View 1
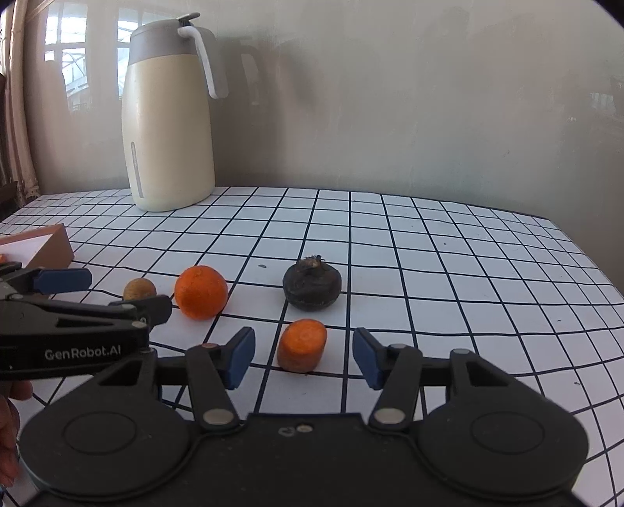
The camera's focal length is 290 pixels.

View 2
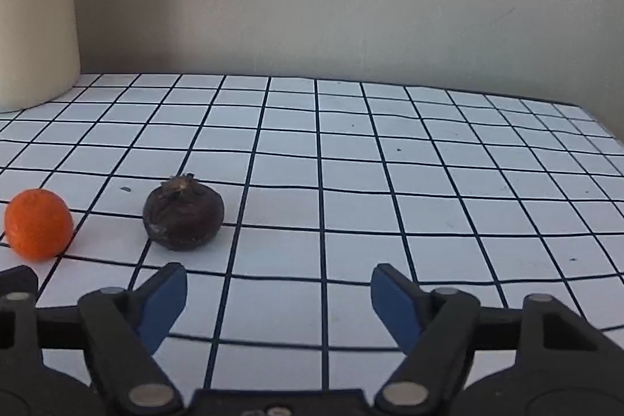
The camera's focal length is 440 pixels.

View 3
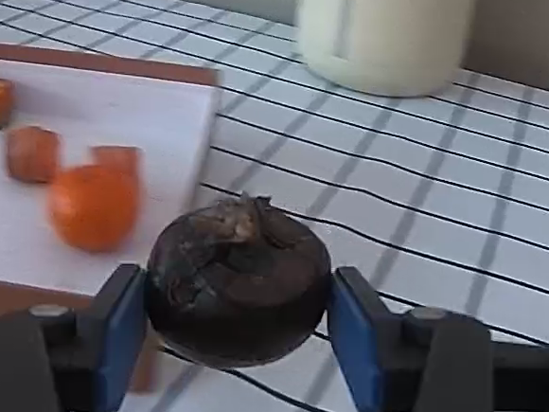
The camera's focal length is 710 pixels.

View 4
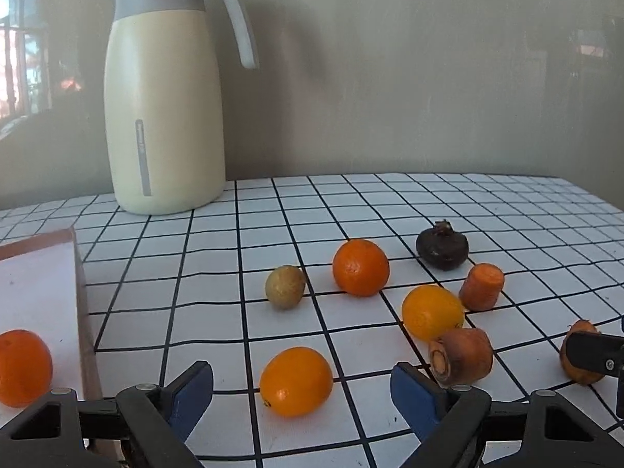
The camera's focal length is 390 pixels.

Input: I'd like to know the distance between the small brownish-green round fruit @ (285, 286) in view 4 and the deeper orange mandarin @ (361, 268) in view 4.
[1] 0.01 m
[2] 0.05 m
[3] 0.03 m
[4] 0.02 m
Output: [2]
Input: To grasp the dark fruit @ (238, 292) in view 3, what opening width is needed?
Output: 0.04 m
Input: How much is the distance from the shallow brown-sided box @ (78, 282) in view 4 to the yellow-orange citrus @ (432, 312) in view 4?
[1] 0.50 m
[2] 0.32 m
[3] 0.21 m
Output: [3]
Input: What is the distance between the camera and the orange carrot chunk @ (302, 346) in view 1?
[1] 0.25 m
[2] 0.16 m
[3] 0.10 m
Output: [2]
